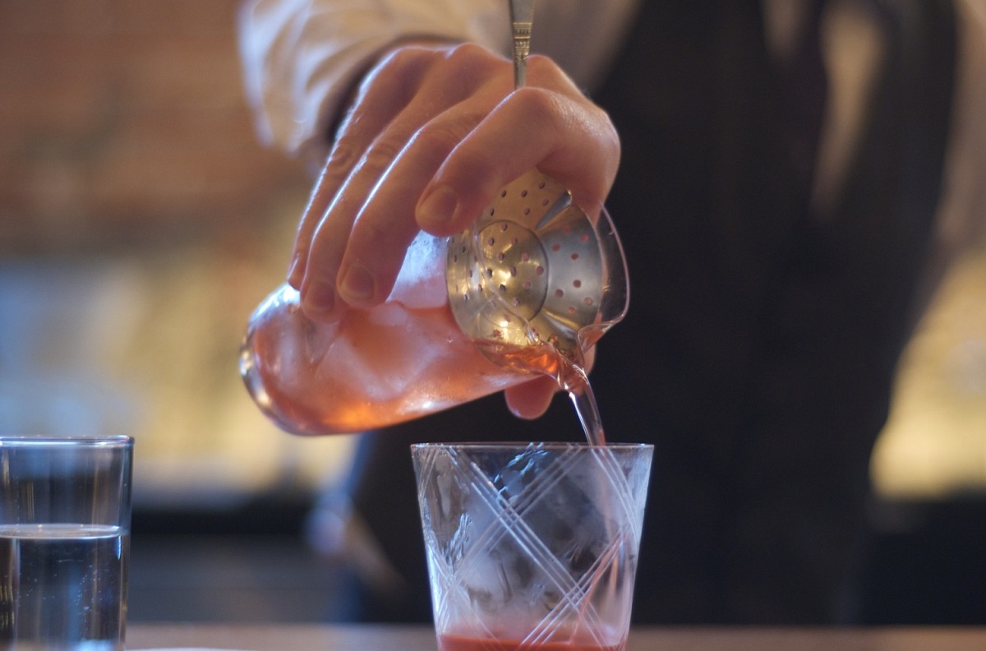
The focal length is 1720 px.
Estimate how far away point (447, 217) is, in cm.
61.0
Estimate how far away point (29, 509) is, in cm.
61.2
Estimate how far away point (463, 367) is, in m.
0.680
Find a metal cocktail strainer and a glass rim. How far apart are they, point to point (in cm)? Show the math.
Metal cocktail strainer: at (536, 270), depth ≈ 63.8 cm
Glass rim: at (532, 445), depth ≈ 60.5 cm
Difference across the image ≈ 6.2 cm
Depth difference = 63.8 − 60.5 = 3.3 cm
Distance = √(difference across the image² + depth difference²) = √(6.2² + 3.3²) = 7.0 cm
